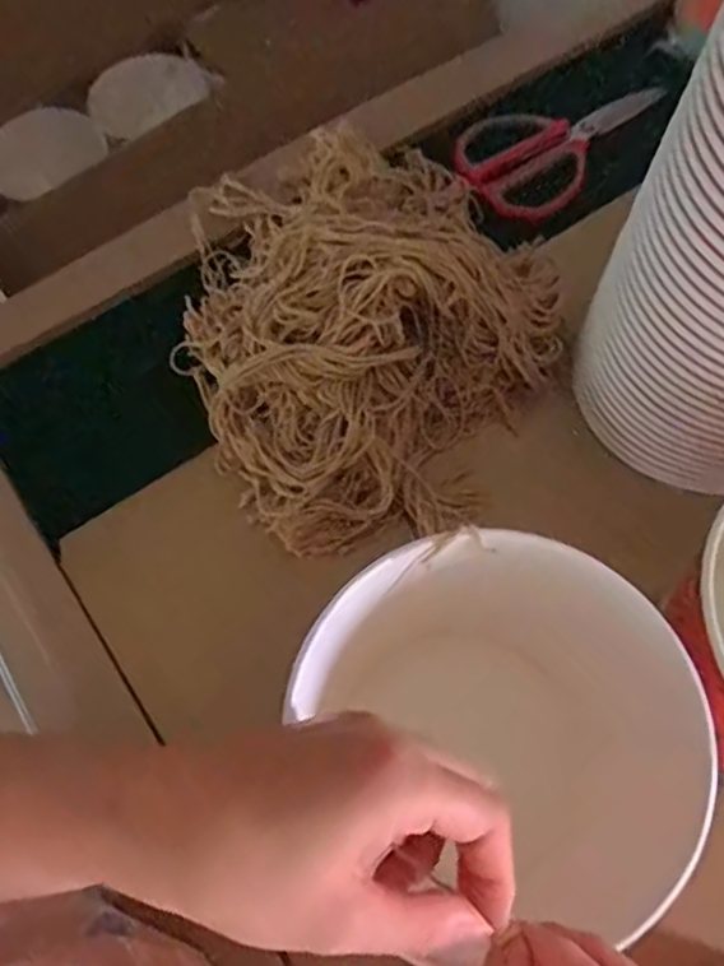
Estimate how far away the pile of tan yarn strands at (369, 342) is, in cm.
48.7
